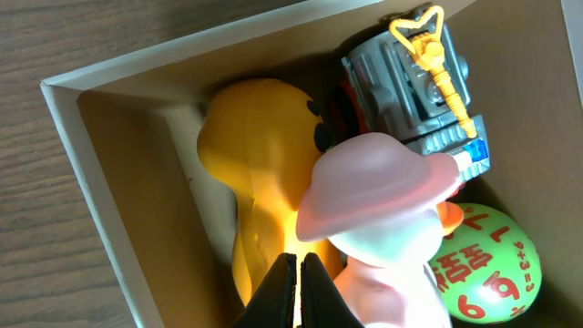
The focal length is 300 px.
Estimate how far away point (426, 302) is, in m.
0.108
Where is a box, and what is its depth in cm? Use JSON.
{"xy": [128, 103], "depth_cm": 13.2}
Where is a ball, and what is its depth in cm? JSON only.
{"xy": [485, 263], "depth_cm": 14.2}
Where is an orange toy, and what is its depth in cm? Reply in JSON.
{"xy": [264, 130], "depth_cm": 12.7}
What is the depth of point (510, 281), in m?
0.139
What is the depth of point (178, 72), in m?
0.114
